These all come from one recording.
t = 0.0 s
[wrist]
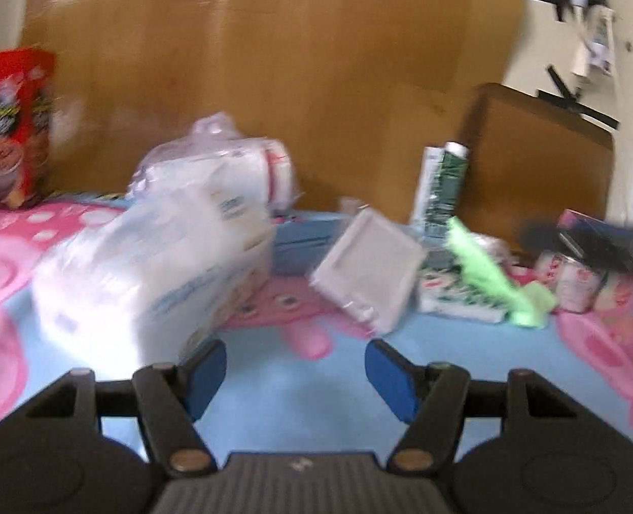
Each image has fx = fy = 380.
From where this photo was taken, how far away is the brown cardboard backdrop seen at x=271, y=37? The brown cardboard backdrop seen at x=271, y=37 has a depth from the camera of 43.2 centimeters.
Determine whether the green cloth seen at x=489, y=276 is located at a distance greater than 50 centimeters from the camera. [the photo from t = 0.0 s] no
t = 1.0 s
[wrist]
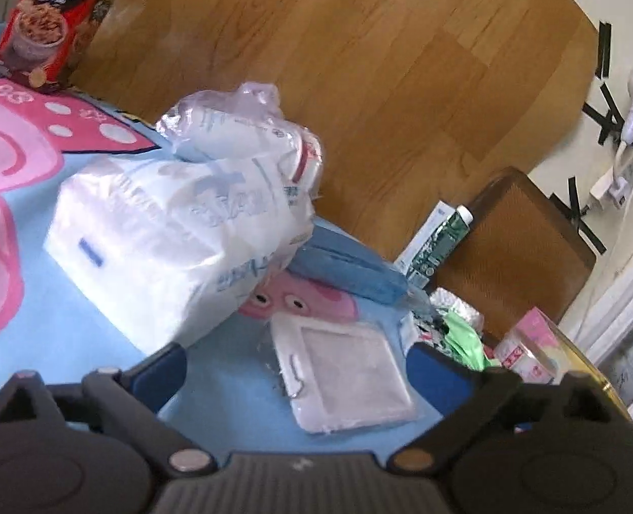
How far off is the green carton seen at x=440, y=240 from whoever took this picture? In this image, the depth of the green carton seen at x=440, y=240 is roughly 49.8 centimeters.
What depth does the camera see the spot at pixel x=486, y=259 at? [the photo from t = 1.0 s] Seen from the camera, the spot at pixel x=486, y=259 lies at a depth of 56.9 centimeters.
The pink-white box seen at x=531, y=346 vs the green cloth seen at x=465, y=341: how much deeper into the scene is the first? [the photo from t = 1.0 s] Taking the green cloth seen at x=465, y=341 as the reference, the pink-white box seen at x=531, y=346 is farther away by 7.6 centimeters.
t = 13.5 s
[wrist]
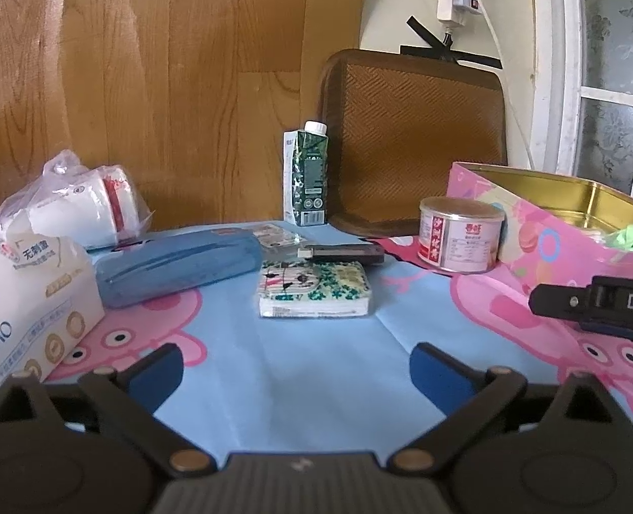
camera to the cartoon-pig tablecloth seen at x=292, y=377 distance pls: From the viewpoint of this photo, the cartoon-pig tablecloth seen at x=292, y=377 is 19.5 centimeters away.
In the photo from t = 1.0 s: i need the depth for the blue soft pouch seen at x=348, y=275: Seen from the camera, the blue soft pouch seen at x=348, y=275 lies at a depth of 32.2 centimeters.
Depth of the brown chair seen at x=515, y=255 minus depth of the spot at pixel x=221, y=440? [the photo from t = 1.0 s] The depth gap between the spot at pixel x=221, y=440 and the farther brown chair seen at x=515, y=255 is 43.2 centimeters.
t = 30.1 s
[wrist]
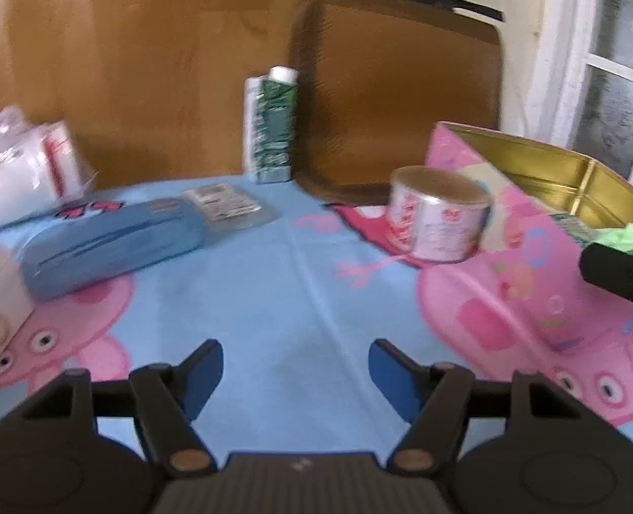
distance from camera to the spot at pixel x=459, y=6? The spot at pixel x=459, y=6 has a depth from the camera of 43.9 centimeters.
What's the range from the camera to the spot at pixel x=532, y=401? The spot at pixel x=532, y=401 is at a depth of 8.1 centimeters.
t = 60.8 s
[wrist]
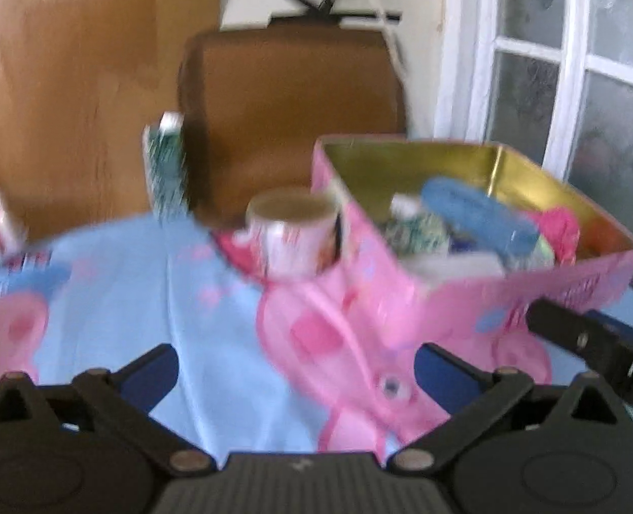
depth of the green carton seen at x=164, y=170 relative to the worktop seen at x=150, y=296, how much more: The front-to-back separation from the worktop seen at x=150, y=296 back to the green carton seen at x=164, y=170 is 12.0 centimeters.
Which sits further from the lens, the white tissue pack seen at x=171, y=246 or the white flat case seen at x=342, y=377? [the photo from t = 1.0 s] As for the white flat case seen at x=342, y=377 and the white tissue pack seen at x=171, y=246, the farther away is the white flat case.
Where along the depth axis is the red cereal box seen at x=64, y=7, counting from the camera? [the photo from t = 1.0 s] Along the camera's viewing axis, the red cereal box seen at x=64, y=7 is 23.9 centimeters out.
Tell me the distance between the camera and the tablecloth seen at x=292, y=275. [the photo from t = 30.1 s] Along the camera's viewing axis, the tablecloth seen at x=292, y=275 is 26.1 centimeters out.
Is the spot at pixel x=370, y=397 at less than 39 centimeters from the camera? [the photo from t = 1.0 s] yes
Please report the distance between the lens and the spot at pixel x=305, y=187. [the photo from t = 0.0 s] The spot at pixel x=305, y=187 lies at roughly 52.3 centimeters from the camera.
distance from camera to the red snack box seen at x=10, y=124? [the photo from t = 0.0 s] The z-distance from the camera to the red snack box seen at x=10, y=124 is 28.6 centimeters.
